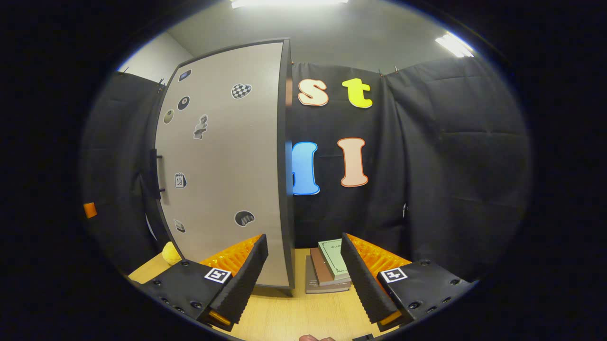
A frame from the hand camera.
Input: From the camera's viewpoint, is the spot at pixel (254, 210) closer in than the spot at pixel (323, 126)?
Output: yes
Input: What's the z-distance of the spot at pixel (322, 100) from the camera? (Unit: centimeters) Just the number.
Output: 90.4
Input: The spot at pixel (322, 100) to the spot at pixel (323, 126), how far? (Unit: centimeters) Just the number.
Output: 21.6
Input: From the spot at pixel (272, 272), how far is the spot at pixel (230, 128)? (Unit: centimeters) Just the number.
Output: 42.5
